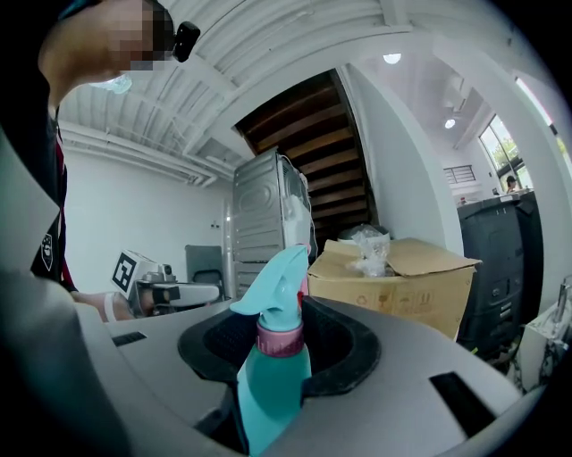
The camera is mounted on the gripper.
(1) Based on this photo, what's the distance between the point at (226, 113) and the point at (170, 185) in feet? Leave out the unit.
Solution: 4.9
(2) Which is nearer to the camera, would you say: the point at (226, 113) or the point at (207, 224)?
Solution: point at (226, 113)
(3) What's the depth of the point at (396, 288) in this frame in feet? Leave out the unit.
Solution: 0.9
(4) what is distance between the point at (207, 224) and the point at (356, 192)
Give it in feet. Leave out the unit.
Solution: 8.3
